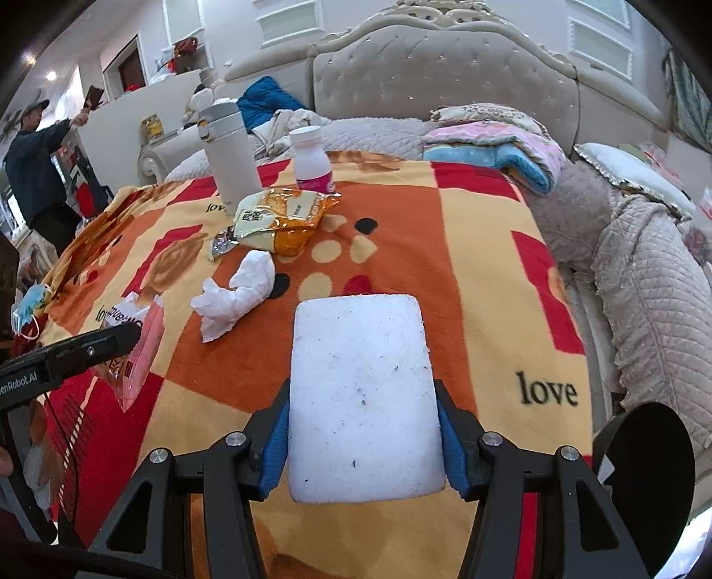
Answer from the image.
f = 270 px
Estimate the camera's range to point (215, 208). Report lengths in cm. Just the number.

38.2

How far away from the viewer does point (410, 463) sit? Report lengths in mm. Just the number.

85

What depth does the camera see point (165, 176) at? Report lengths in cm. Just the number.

121.6

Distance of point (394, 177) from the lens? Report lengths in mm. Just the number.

377

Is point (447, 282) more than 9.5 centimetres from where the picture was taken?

yes

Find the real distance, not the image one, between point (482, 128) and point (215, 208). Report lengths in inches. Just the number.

33.3

